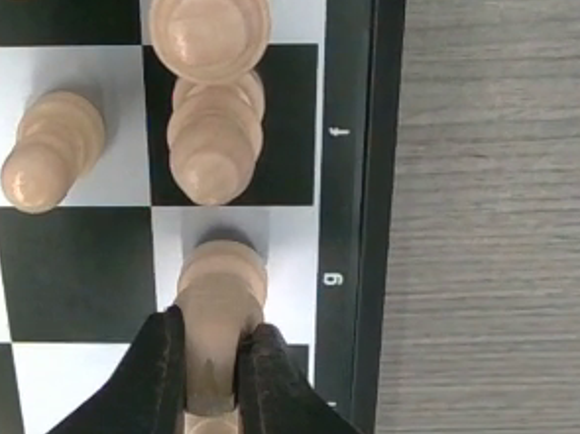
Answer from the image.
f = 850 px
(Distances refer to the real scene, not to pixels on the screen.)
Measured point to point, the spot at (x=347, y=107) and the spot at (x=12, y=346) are 0.087 m apart.
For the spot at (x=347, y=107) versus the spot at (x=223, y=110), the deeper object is the spot at (x=347, y=107).
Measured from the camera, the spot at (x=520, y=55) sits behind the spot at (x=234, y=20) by 0.071 m.
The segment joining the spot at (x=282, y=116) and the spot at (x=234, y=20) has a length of 0.056 m.
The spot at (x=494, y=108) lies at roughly 0.178 m from the camera.
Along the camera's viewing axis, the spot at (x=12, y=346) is 0.177 m out.
